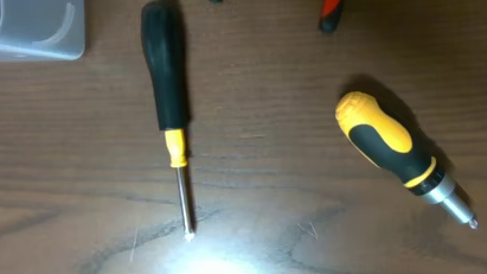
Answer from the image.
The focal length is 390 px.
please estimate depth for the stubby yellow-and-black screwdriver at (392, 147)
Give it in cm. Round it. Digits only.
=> 22
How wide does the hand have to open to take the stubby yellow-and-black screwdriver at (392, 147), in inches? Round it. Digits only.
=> 1
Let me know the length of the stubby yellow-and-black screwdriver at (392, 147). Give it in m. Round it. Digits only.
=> 0.12
